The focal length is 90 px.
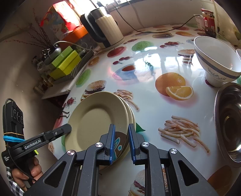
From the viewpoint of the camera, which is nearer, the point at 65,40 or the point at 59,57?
the point at 59,57

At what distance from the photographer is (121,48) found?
352 mm

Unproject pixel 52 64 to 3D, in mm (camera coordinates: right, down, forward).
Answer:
(-363, -204, 370)

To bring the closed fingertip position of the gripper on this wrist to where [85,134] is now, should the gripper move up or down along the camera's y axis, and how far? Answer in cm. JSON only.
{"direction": "down", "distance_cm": 2.5}

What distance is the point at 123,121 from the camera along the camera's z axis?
0.410 feet

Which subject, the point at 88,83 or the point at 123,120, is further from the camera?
the point at 88,83

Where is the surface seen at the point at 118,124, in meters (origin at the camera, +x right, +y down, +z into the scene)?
(-0.002, 0.031, 0.128)

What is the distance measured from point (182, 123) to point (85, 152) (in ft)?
0.443

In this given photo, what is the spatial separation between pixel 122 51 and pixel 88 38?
39.3 centimetres

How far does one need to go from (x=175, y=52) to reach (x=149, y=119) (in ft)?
0.686

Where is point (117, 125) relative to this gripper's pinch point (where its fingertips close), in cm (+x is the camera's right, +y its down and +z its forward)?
(-0.5, -0.4, 0.1)

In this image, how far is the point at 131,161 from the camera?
0.394 ft

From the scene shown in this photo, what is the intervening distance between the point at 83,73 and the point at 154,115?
360 mm

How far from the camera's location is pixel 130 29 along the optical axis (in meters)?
0.472

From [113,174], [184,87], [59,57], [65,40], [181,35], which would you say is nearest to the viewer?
[113,174]

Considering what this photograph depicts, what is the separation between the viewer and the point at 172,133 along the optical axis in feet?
0.382

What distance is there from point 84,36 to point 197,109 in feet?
2.210

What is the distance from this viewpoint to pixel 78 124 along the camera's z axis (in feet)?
0.585

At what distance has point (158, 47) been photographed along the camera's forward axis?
247mm

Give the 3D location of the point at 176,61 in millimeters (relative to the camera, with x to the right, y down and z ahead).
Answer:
(141, -102, 183)

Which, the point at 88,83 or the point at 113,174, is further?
the point at 88,83

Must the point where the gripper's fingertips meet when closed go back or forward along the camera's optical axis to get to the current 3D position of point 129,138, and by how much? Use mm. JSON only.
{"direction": "back", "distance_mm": 32}

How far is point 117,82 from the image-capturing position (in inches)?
9.25

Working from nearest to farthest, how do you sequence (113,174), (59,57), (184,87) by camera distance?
(113,174) → (184,87) → (59,57)

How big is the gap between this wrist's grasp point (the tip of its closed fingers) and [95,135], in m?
0.051

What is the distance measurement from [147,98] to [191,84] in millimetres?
94

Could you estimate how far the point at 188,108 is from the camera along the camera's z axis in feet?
0.399
